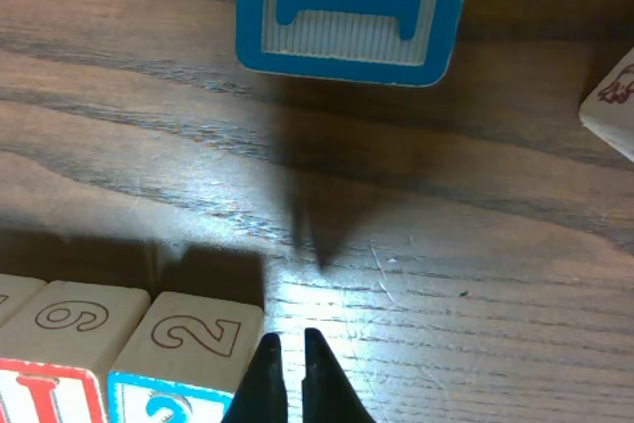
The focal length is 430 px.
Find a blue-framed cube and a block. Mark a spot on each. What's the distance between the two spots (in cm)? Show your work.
Blue-framed cube: at (360, 28), depth ≈ 5.8 cm
Block: at (181, 366), depth ≈ 9.3 cm
Offset in the image plane ≈ 6.7 cm
Depth offset = 9.3 - 5.8 = 3.5 cm
Distance = √(offset in the image plane² + depth offset²) = √(6.7² + 3.5²) = 7.6 cm
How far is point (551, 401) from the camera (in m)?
0.116
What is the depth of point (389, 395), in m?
0.123
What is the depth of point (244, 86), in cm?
9.3
